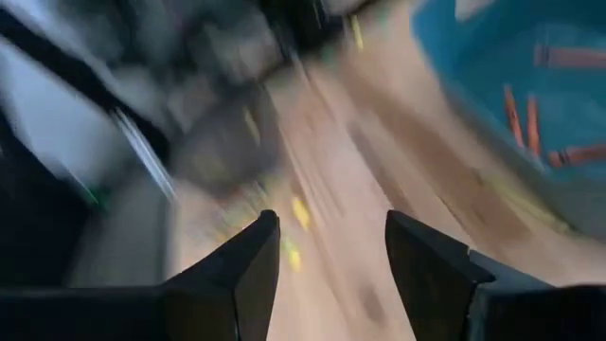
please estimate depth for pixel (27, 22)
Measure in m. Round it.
around 0.43 meters
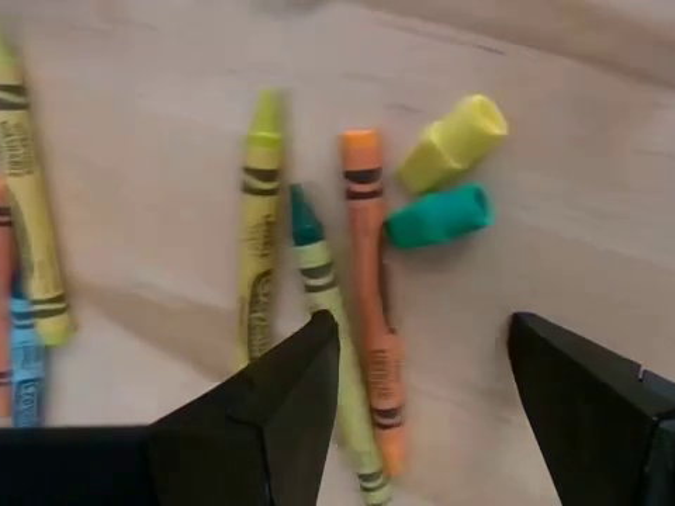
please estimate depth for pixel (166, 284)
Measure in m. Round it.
around 0.11 meters
